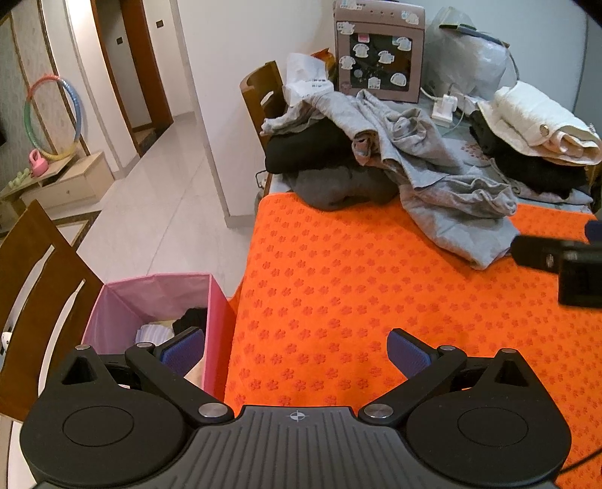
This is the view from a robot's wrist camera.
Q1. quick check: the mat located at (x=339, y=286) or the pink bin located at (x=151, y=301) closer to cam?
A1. The mat is nearer.

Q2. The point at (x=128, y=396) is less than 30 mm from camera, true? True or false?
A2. False

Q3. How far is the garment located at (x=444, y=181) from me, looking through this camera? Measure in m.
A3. It's 0.319 m away.

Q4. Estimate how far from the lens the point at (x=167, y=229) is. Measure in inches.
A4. That's 66.7 in.

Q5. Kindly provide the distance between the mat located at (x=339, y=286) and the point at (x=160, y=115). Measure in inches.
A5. They're about 146.4 in apart.

